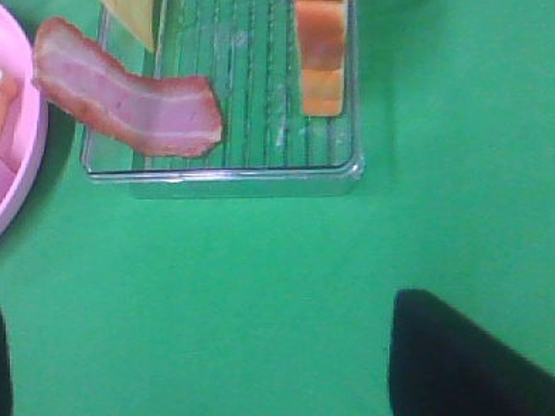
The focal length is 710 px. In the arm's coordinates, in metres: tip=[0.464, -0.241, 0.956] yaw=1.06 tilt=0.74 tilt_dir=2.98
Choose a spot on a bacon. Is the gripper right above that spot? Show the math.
Bacon: pixel (169, 116)
Going straight down, the gripper lands at: (319, 381)
Error right in the image ≈ -0.075 m
Error up in the image ≈ 0.140 m
Image right, in the arm's axes = (cos(yaw), sin(yaw)) = (cos(1.06), sin(1.06)) = (0.489, 0.872)
Image up, in the arm's axes = (-sin(yaw), cos(yaw)) = (-0.872, 0.489)
Move = error right * image right + error up * image up = -0.075 * (0.489, 0.872) + 0.140 * (-0.872, 0.489) = (-0.159, 0.003) m
New position = tip + move = (0.464, -0.241) + (-0.159, 0.003) = (0.305, -0.238) m
Distance to move = sqrt((-0.159)^2 + 0.003^2) = 0.159 m
Lined up (within 0.02 m)? 0.159 >= 0.02, so no
